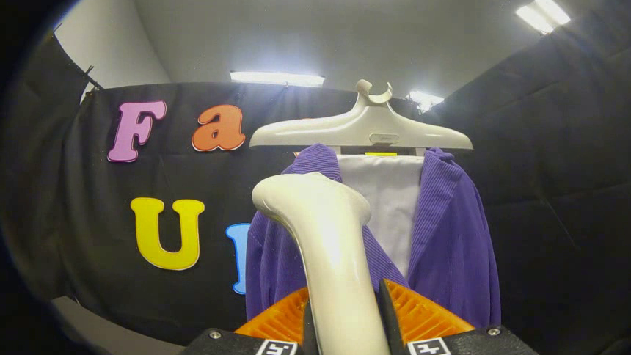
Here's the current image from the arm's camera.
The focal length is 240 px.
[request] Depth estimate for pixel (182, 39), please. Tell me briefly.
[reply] The depth of pixel (182, 39) is 166.4cm.
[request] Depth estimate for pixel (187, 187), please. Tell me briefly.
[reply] The depth of pixel (187, 187) is 80.3cm.
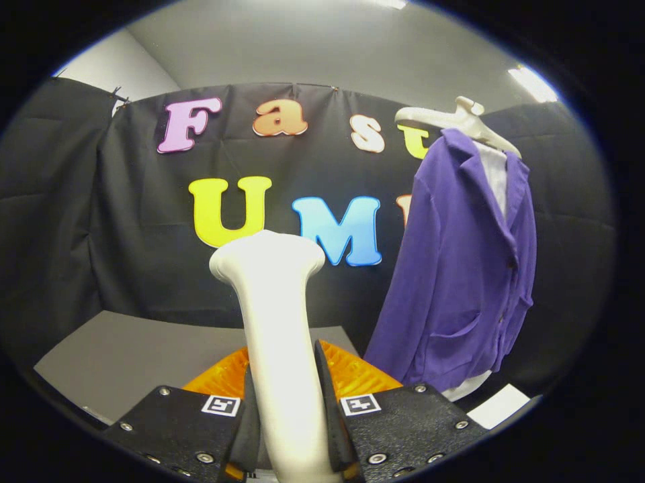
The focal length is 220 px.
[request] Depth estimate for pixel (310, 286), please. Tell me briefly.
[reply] The depth of pixel (310, 286) is 81.2cm.
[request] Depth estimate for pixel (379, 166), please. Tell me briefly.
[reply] The depth of pixel (379, 166) is 86.1cm.
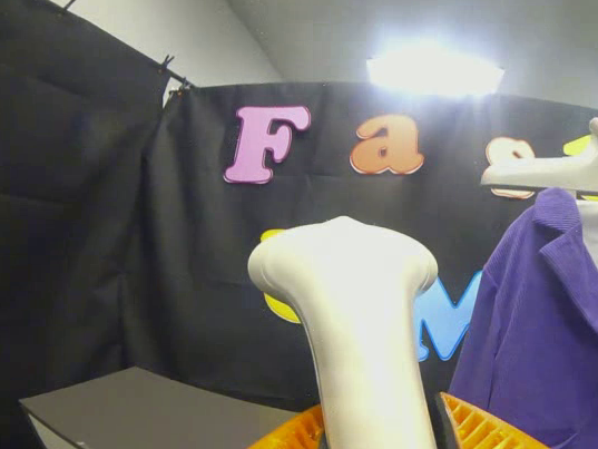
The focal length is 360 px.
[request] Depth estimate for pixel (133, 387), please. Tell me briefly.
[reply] The depth of pixel (133, 387) is 55.4cm.
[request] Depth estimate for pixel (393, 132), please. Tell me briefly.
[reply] The depth of pixel (393, 132) is 107.3cm.
